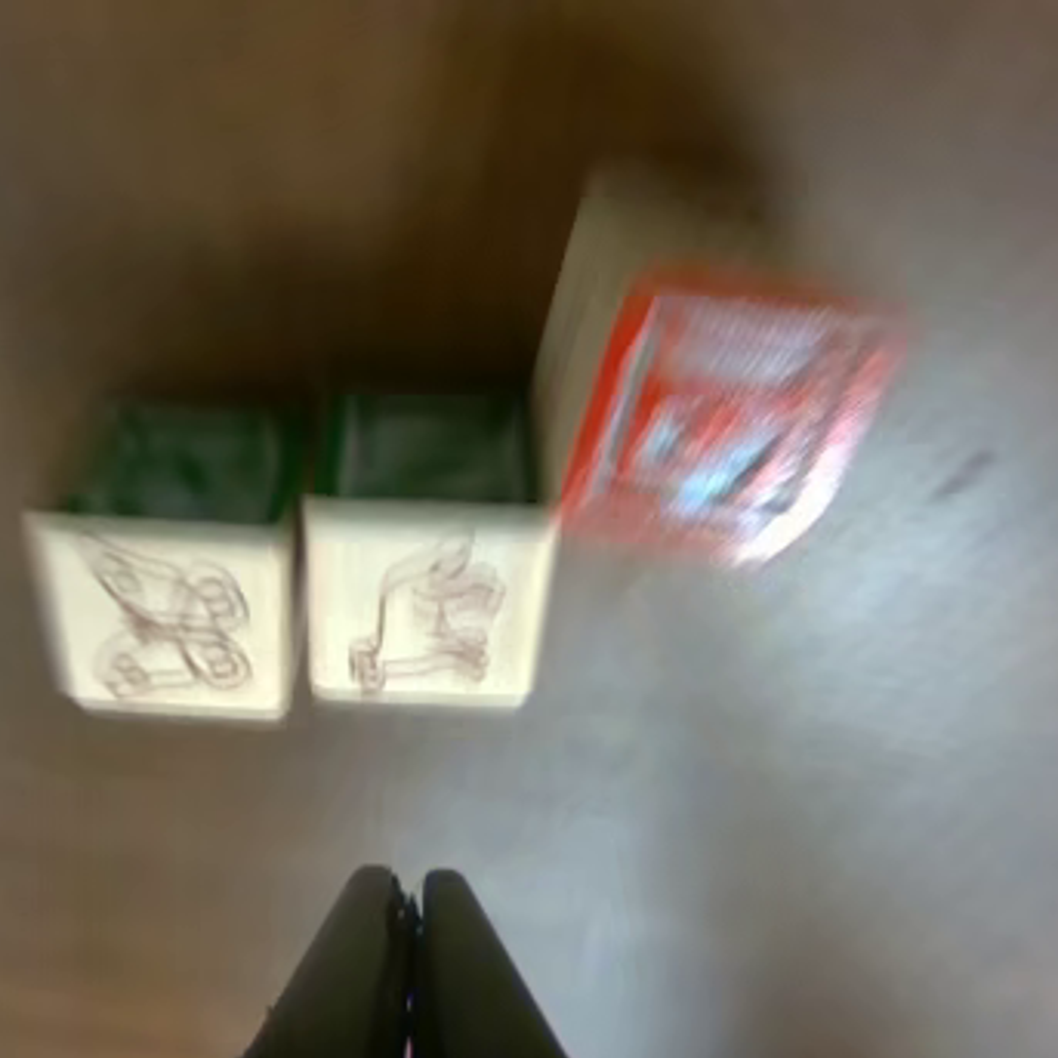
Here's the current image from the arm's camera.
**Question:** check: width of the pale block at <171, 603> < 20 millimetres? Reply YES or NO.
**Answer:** NO.

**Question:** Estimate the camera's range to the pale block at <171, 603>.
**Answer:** 4.8 inches.

